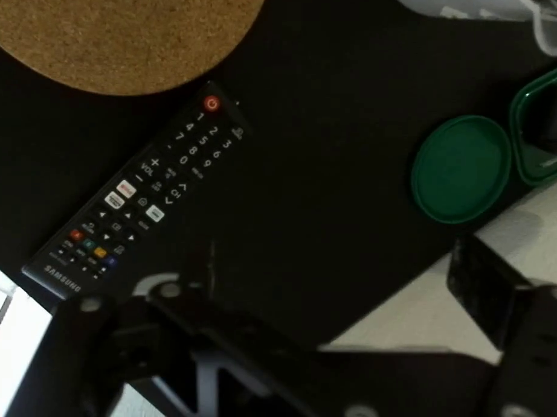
What's the end-to-end length of the black remote located at x=129, y=207? Measure in centimetres. 17 cm.
The black remote located at x=129, y=207: how wide? Measure in centimetres. 4 cm.
How wide is the green lid located at x=462, y=165 where the fingers would close on it? Measure in centimetres. 9 cm.
